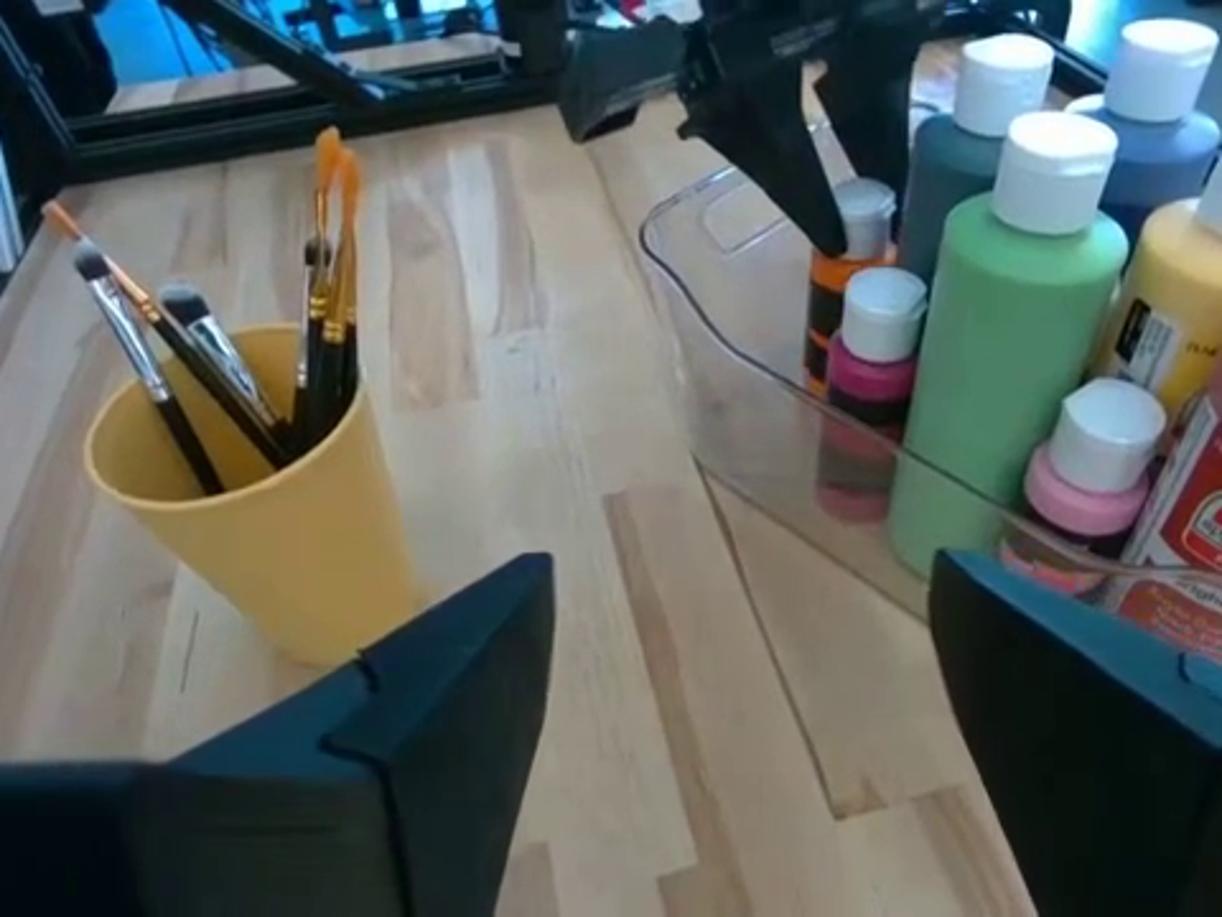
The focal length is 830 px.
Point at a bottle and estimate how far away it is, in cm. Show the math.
Pixel: (1034, 250)
Opposite edges: (928, 317), (1079, 371)
Span in the image = √((1079 − 928)² + (371 − 317)²) = 160 px
True span ≈ 4.5 cm
Depth = focal length × true span ÷ span in the image = 830 × 4.5 ÷ 160 = 23.3 cm
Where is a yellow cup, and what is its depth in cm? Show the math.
Pixel: (294, 538)
Opposite edges: (200, 575), (362, 395)
Span in the image = √((362 − 200)² + (575 − 395)²) = 242 px
True span ≈ 7.5 cm
Depth = focal length × true span ÷ span in the image = 830 × 7.5 ÷ 242 = 25.7 cm
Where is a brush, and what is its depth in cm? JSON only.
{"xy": [90, 258], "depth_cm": 24.3}
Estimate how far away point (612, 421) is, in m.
0.39
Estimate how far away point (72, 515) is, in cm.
36.5
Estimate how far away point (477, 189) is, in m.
0.55
